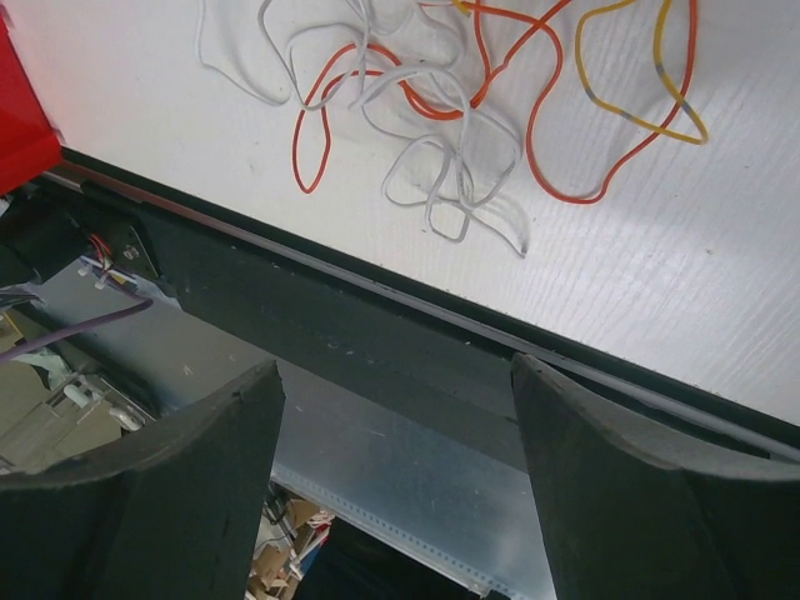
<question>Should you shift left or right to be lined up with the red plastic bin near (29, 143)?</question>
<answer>Left for the red plastic bin near (29, 143).</answer>
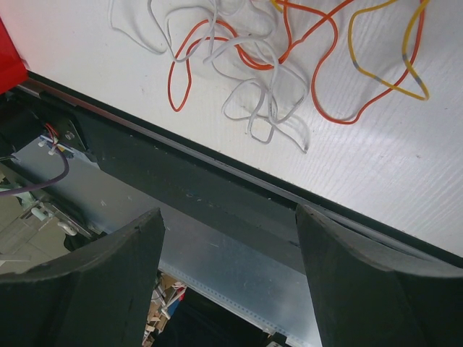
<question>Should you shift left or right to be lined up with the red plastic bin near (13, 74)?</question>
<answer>Left for the red plastic bin near (13, 74).</answer>
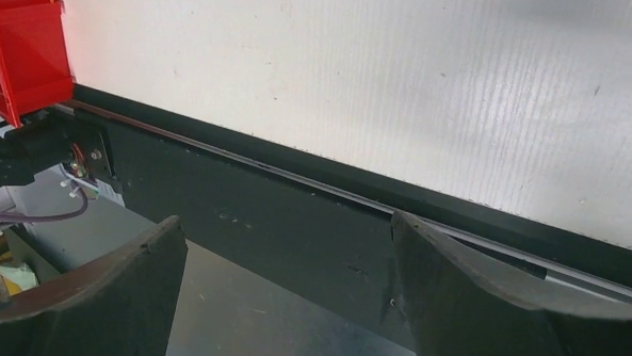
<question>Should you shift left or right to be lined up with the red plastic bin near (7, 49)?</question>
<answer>Left for the red plastic bin near (7, 49).</answer>
